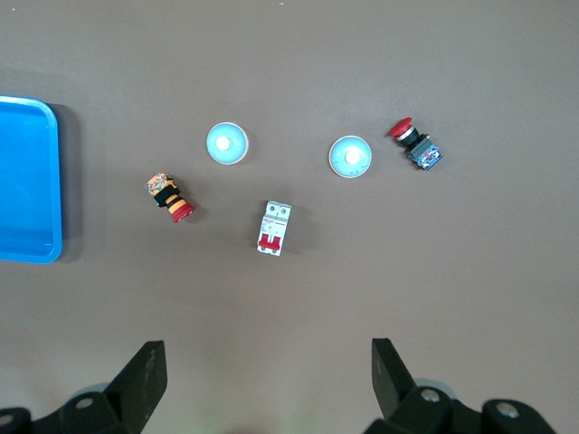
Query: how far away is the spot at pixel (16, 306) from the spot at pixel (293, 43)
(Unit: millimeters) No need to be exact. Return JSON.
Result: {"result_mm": 658}
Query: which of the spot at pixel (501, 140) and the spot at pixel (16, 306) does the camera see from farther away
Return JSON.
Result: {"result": "spot at pixel (16, 306)"}
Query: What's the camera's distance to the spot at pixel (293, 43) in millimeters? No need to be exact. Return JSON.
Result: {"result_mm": 512}
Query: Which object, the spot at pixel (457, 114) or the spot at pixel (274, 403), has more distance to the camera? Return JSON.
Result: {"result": "spot at pixel (274, 403)"}
